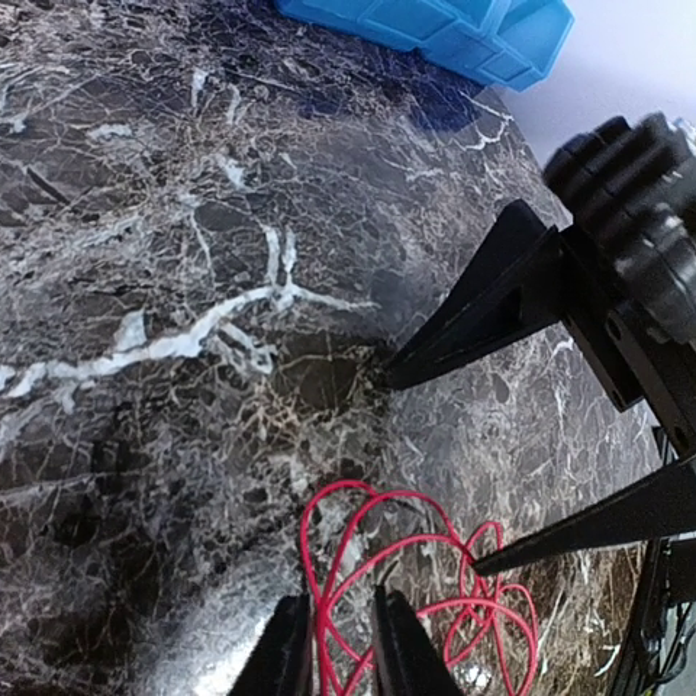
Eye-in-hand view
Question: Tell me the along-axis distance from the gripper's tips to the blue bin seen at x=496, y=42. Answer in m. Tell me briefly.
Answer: Close to 0.302 meters.

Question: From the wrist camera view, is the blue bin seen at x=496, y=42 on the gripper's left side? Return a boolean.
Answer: false

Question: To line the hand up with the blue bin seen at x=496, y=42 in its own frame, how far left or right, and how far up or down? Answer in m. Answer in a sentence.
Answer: The gripper should go 0.115 meters right and 0.169 meters up.

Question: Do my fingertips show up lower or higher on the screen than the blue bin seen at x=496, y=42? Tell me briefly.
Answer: The fingertips are lower in the photo.

